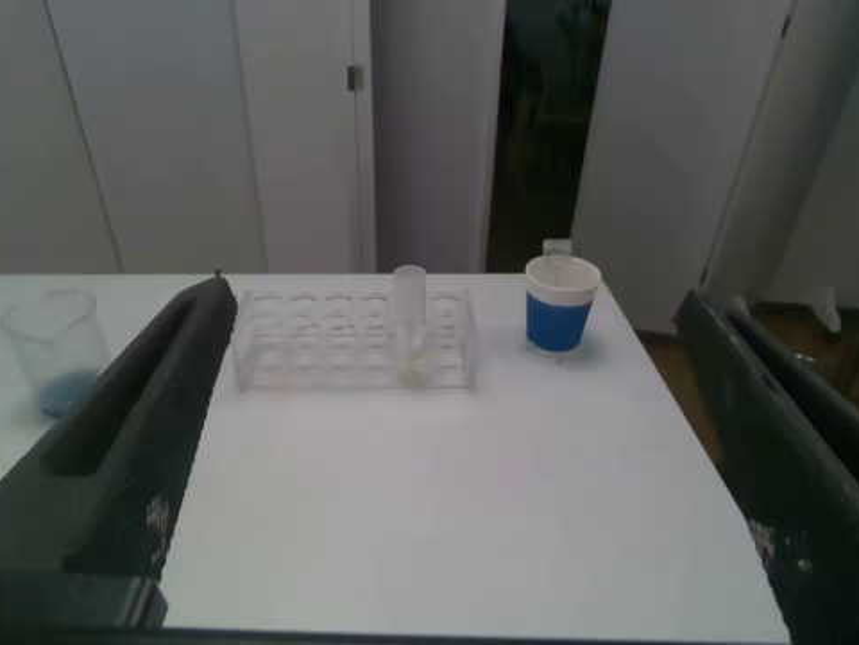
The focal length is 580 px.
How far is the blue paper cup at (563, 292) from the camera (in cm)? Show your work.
Real size ≈ 10.1 cm
Endpoints: (563, 257), (563, 352)
Apparent size = 352 - 257 = 95 px
Distance from the camera = focal length * real size / apparent size = 580 * 10.1 / 95 = 61.7 cm
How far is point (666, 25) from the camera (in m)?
1.379
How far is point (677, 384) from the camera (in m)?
1.689
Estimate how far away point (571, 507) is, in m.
0.465
